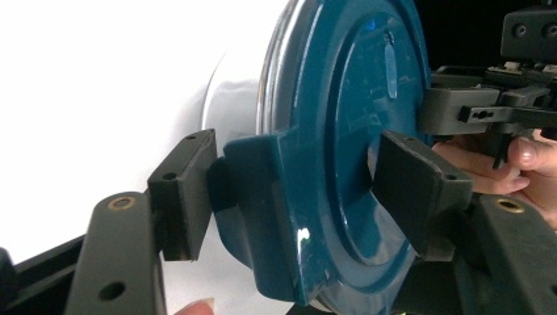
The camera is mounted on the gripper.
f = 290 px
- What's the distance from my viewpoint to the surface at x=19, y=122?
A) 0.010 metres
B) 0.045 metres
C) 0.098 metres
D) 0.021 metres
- C
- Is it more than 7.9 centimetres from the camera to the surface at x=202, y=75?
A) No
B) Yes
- B
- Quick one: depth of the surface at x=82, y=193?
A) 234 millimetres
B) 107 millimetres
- B
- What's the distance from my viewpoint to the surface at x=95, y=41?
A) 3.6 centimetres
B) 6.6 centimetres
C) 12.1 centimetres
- C
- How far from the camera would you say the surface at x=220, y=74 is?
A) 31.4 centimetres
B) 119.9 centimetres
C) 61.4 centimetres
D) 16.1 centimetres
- D
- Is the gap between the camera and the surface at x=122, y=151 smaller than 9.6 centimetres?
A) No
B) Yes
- A
